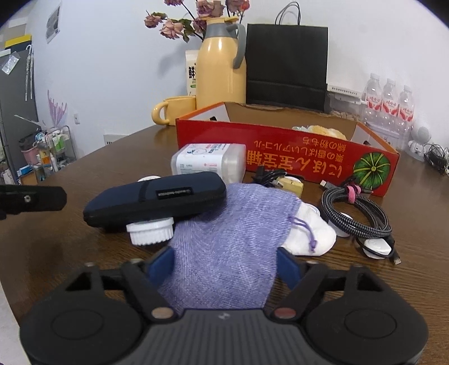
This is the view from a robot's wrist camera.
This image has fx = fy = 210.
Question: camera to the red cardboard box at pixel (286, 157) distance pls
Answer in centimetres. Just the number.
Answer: 26.5

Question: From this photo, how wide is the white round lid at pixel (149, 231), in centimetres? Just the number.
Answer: 2.0

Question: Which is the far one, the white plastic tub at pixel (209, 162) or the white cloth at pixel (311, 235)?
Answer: white plastic tub

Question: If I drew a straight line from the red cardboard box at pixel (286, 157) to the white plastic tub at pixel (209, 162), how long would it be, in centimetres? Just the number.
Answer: 10.6

